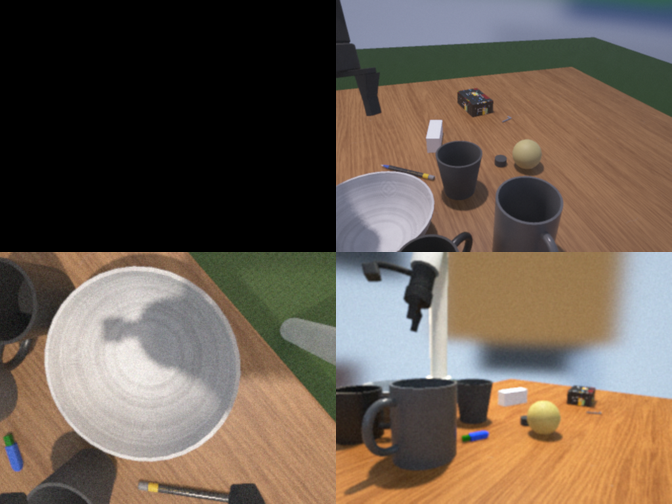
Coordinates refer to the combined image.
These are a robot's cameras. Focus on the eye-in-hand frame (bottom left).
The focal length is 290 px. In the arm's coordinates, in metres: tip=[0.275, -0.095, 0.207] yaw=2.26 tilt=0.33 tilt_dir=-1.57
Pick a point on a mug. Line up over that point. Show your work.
Mug: pixel (11, 303)
Where the gripper would land: (173, 373)
Gap right in the picture ≈ -0.164 m
Gap up in the picture ≈ 0.070 m
Picture right, in the arm's axes = (cos(yaw), sin(yaw)) = (cos(2.26), sin(2.26)) = (-0.636, 0.772)
Picture up, in the arm's axes = (-sin(yaw), cos(yaw)) = (-0.772, -0.636)
Move = gap right · picture right + gap up · picture up = -0.164 · (-0.636, 0.772) + 0.070 · (-0.772, -0.636) = (0.050, -0.171) m
Goal = tip + move = (0.275, -0.095) + (0.050, -0.171) = (0.325, -0.266) m
Length of the move = √(0.050² + (-0.171)²) = 0.178 m
Lined up already (within 0.02 m)? 0.178 ≥ 0.02, so no
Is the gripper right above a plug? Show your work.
Plug: pixel (13, 453)
Where the gripper would land: (173, 373)
Gap right in the picture ≈ -0.184 m
Gap up in the picture ≈ -0.100 m
Picture right, in the arm's axes = (cos(yaw), sin(yaw)) = (cos(2.26), sin(2.26)) = (-0.636, 0.772)
Picture up, in the arm's axes = (-sin(yaw), cos(yaw)) = (-0.772, -0.636)
Move = gap right · picture right + gap up · picture up = -0.184 · (-0.636, 0.772) + (-0.100) · (-0.772, -0.636) = (0.194, -0.078) m
Goal = tip + move = (0.275, -0.095) + (0.194, -0.078) = (0.469, -0.173) m
Length of the move = √(0.194² + (-0.078)²) = 0.209 m
Lined up (within 0.02 m)? 0.209 ≥ 0.02, so no
